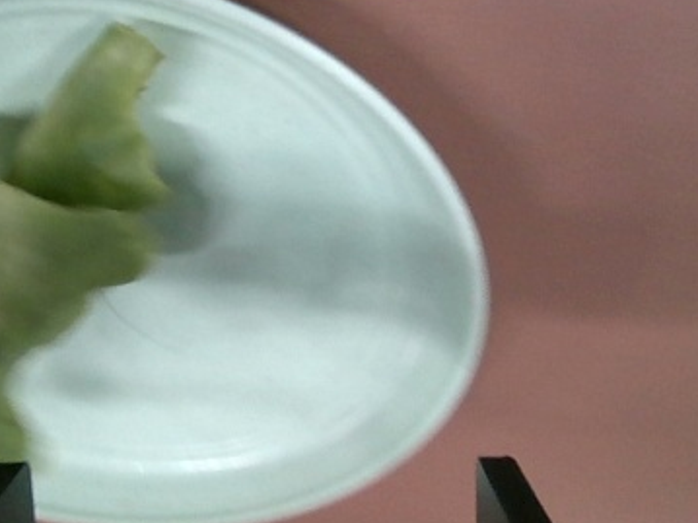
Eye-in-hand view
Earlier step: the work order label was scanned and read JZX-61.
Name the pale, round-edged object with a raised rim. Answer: It is a plate.
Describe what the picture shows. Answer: Green, leafy-looking pieces lie at the left on a pale plate set on a pinkish-brown surface, with two dark gripper tips at the bottom edge.
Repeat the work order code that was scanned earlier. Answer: JZX-61
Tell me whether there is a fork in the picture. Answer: No, there isn't.
How much distance separates the camera from the surface at [61, 362]? In centimetres, please. Number only. Answer: 23.8
Estimate how far from the lens the lettuce at [0, 244] is. In centimetres, please. Number only. Answer: 17.5
How far is the mint plate at [325, 366] from the lettuce at [0, 244]? In centimetres, please. Number only. Answer: 9.9
